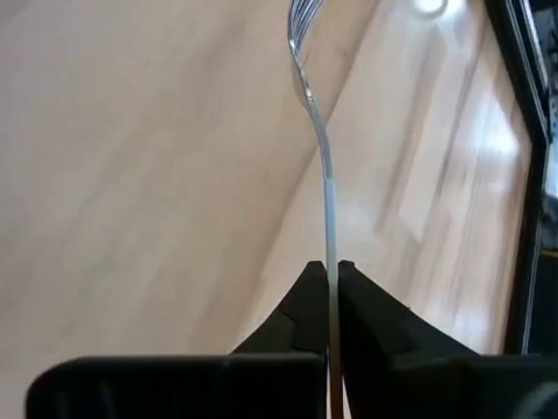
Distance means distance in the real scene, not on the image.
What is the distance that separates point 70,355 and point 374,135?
202mm

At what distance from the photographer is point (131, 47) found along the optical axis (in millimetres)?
136

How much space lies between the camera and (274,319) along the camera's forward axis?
71 millimetres

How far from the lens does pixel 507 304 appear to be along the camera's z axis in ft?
1.453

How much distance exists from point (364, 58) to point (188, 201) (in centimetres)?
15.7

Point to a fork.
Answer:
(313, 105)

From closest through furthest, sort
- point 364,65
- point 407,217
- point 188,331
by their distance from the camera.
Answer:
1. point 188,331
2. point 364,65
3. point 407,217

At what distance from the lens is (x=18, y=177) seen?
4.41 inches

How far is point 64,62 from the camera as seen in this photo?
0.121m

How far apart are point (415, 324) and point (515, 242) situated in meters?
0.496

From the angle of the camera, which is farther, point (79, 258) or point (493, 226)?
point (493, 226)

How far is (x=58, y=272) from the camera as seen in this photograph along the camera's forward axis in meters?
0.118

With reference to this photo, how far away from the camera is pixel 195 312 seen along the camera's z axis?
0.494 ft

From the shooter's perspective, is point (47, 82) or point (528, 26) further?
point (528, 26)

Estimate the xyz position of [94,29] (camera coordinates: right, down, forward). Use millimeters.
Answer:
(-61, -59, 127)

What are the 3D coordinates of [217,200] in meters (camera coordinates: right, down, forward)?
(-0.025, -0.004, 0.159)

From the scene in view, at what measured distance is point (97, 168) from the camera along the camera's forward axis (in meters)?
0.127

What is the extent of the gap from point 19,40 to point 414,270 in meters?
0.261
